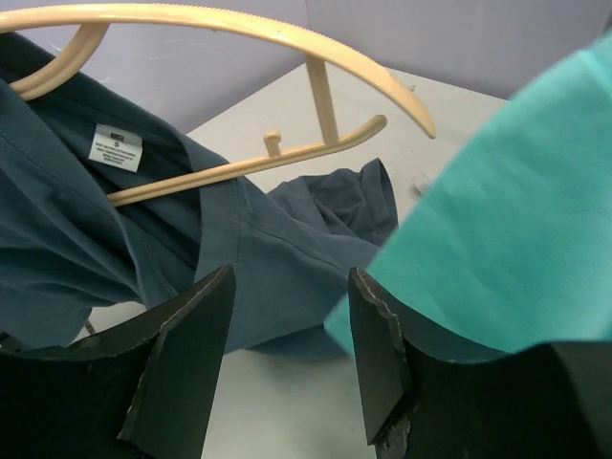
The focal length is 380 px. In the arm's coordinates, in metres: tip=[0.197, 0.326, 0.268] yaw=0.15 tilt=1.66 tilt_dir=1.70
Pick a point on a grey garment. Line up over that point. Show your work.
Grey garment: at (77, 253)
Spot straight below the gripper: (348, 450)
Error right in the picture ≈ -0.145 m
Error up in the picture ≈ 0.061 m
Picture right, in the arm's axes = (cos(yaw), sin(yaw)) = (cos(0.15), sin(0.15)) = (0.989, 0.149)
Picture up, in the arm's axes = (-sin(yaw), cos(yaw)) = (-0.149, 0.989)
Move = error right · picture right + error up · picture up = -0.145 · (0.989, 0.149) + 0.061 · (-0.149, 0.989) = (-0.152, 0.039) m
Goal = tip + move = (0.197, 0.326) + (-0.152, 0.039) = (0.045, 0.365) m
Length of the move = √((-0.152)² + 0.039²) = 0.157 m
Lined up to begin with (within 0.02 m)? 0.157 ≥ 0.02, so no
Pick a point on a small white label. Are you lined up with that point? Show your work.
Small white label: at (116, 147)
Spot straight below the gripper: (348, 450)
Error right in the picture ≈ -0.100 m
Error up in the picture ≈ 0.090 m
Picture right, in the arm's axes = (cos(yaw), sin(yaw)) = (cos(0.15), sin(0.15)) = (0.989, 0.149)
Picture up, in the arm's axes = (-sin(yaw), cos(yaw)) = (-0.149, 0.989)
Move = error right · picture right + error up · picture up = -0.100 · (0.989, 0.149) + 0.090 · (-0.149, 0.989) = (-0.112, 0.074) m
Goal = tip + move = (0.197, 0.326) + (-0.112, 0.074) = (0.085, 0.400) m
Length of the move = √((-0.112)² + 0.074²) = 0.134 m
Lined up (within 0.02 m)? 0.134 ≥ 0.02, so no
